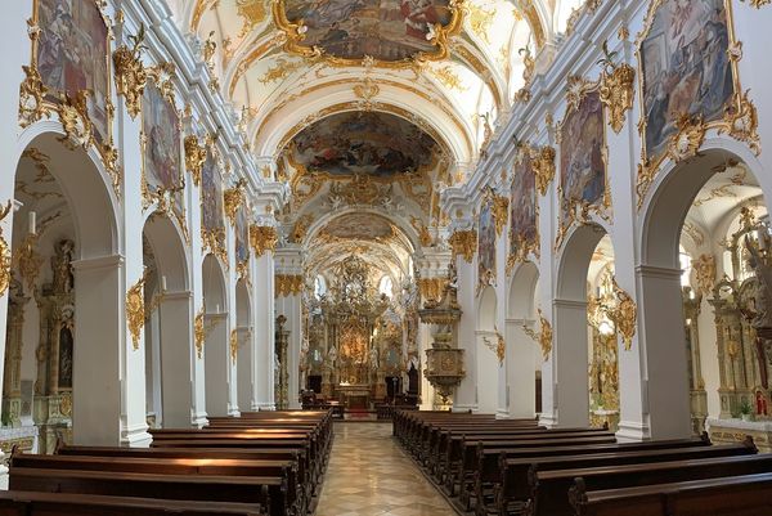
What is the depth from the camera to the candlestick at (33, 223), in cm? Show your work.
Opposite edges: (32, 210), (32, 235)
Real size parallel to the image plane: about 25.7 cm
Size in the image = 235 - 210 = 25 px
Focal length: about 740 px
Depth = focal length * real size / size in the image = 740 * 25.7 / 25 = 760.7 cm
